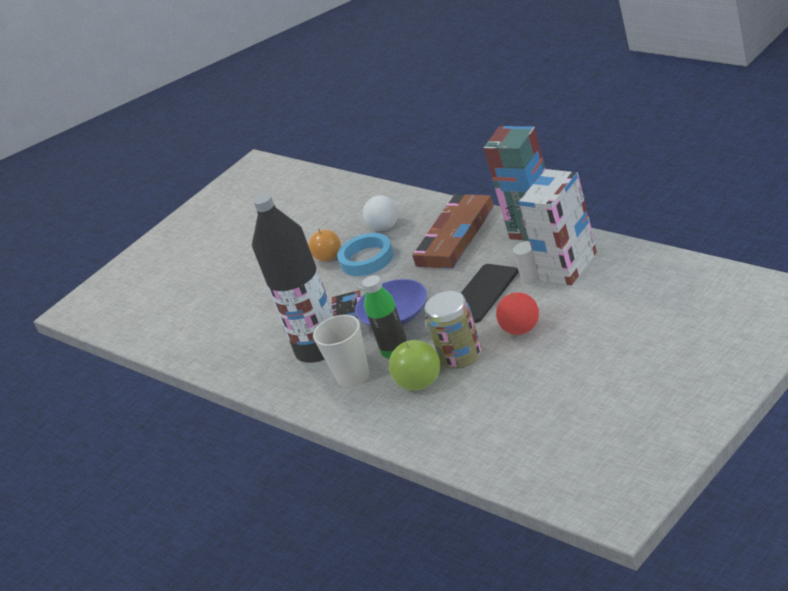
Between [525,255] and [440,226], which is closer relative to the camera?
[525,255]

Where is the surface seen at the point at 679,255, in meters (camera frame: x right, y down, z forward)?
(0.479, -0.068, 2.641)

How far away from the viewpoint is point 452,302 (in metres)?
2.513

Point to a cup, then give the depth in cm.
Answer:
(343, 349), 253.8 cm

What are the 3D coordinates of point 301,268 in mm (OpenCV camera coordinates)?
(-152, -45, 2578)

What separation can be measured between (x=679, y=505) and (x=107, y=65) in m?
3.444

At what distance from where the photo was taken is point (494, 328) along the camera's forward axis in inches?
103.06

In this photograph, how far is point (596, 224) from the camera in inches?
154.69

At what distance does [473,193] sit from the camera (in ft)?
13.792

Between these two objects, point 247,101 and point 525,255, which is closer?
point 525,255

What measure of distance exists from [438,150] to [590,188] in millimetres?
550

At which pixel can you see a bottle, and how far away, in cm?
(290,277), 257.7 cm

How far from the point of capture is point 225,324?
284.7cm

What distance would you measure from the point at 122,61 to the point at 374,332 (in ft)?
9.351

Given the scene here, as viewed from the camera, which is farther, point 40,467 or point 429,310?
point 40,467

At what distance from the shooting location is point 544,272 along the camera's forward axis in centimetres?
267.0

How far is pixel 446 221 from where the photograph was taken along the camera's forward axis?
2.870 metres

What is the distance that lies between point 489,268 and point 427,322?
266 mm

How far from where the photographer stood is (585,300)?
2611 mm
